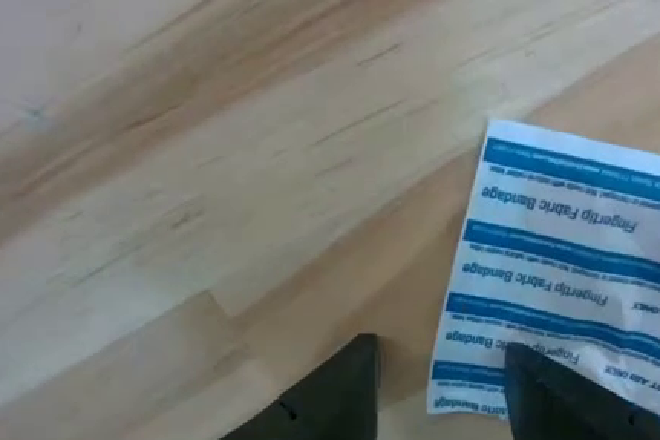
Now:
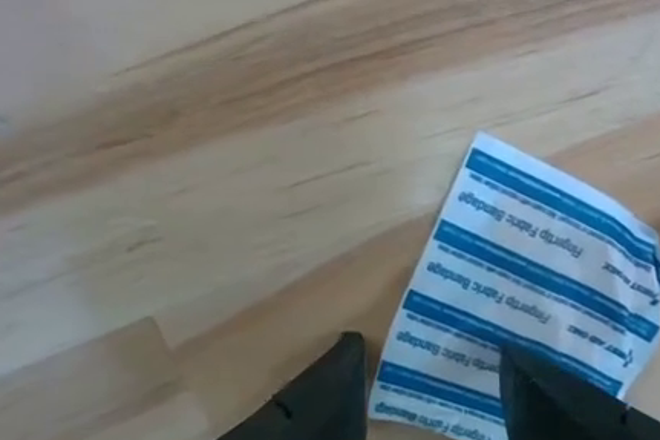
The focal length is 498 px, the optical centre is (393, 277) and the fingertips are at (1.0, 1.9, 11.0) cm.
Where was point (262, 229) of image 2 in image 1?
[300, 188]
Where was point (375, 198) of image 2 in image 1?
[411, 141]
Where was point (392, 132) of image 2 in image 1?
[419, 65]
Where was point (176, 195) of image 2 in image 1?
[211, 165]
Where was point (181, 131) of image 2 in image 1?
[205, 96]
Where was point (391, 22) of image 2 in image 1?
out of view
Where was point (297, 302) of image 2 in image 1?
[346, 264]
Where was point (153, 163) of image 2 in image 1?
[184, 134]
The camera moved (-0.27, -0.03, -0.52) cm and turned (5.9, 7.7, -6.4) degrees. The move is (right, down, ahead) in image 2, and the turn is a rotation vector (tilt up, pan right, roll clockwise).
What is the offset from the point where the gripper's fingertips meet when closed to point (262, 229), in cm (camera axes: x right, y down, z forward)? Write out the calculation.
In image 1: (300, 188)
Lens distortion: small
Corrected for the turn = (300, 188) rotated by (-5.9, -7.7, 6.4) degrees = (238, 224)
Shift in x = 238 - 262 = -24 px
Pixels from centre = 238 - 393 = -155 px
Depth = (focal length * move right - pixels from centre * move ahead) / shift = (498 * (-0.27) - (-155) * (-0.52)) / (-24) = (-134.46 - 80.6) / (-24) = -215.06 / (-24) = 9.0 cm
Right of the camera = (x - centre x) * depth / focal length = (262 - 393) * 9.0 / 498 = -2.4 cm
Down from the camera = (y - centre y) * depth / focal length = (229 - 277) * 9.0 / 498 = -0.9 cm
Offset = (right, down, depth) - fingertips = (-2.4, -0.9, 9.0) - (1.0, 1.9, 11.0) = (-3.4, -2.8, -2.0) cm
Between the fingers? no
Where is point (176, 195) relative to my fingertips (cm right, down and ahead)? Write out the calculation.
In image 1: (211, 165)
Lens distortion: small
Corrected for the turn = (211, 165) rotated by (-5.9, -7.7, 6.4) degrees = (147, 189)
Shift in x = 147 - 176 = -29 px
Pixels from centre = 147 - 393 = -246 px
Depth = (focal length * move right - pixels from centre * move ahead) / shift = (498 * (-0.27) - (-246) * (-0.52)) / (-29) = (-134.46 - 127.92) / (-29) = -262.38 / (-29) = 9.0 cm
Right of the camera = (x - centre x) * depth / focal length = (176 - 393) * 9.0 / 498 = -3.9 cm
Down from the camera = (y - centre y) * depth / focal length = (195 - 277) * 9.0 / 498 = -1.5 cm
Offset = (right, down, depth) - fingertips = (-3.9, -1.5, 9.0) - (1.0, 1.9, 11.0) = (-4.9, -3.4, -2.0) cm
Between the fingers? no
